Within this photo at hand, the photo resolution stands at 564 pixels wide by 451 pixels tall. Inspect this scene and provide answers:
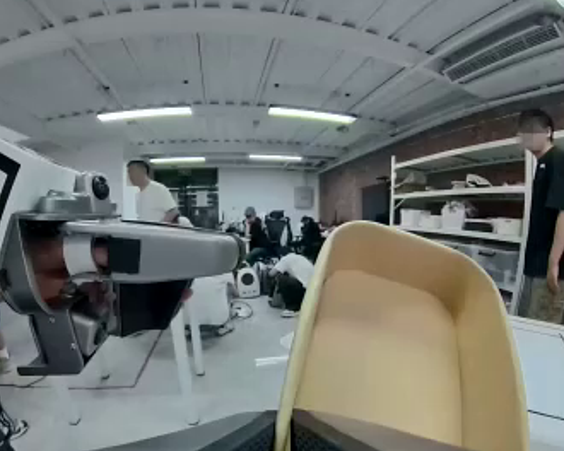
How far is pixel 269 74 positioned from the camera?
3347mm

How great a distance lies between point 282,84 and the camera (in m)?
3.632

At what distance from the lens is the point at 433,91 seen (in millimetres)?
3411

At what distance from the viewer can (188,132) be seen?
212.92 inches

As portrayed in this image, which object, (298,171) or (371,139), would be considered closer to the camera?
(371,139)

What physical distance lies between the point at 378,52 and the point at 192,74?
2264 millimetres

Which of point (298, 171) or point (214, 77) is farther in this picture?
point (298, 171)

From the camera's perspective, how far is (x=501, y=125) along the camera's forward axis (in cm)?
267.4

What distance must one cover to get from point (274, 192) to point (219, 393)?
209.79 inches

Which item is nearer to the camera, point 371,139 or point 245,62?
point 245,62

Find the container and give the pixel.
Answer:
(411, 351)

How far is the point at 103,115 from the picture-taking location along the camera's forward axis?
307.7 cm

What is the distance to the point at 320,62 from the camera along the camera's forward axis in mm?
3048

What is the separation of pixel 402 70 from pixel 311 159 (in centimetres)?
352.3

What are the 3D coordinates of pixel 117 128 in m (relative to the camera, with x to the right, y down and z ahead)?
(-3.188, -1.997, 4.600)

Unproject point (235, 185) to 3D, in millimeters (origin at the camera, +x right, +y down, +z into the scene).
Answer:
(-1121, -977, 6227)

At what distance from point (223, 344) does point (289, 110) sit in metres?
3.160

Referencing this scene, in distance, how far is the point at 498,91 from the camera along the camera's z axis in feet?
7.973
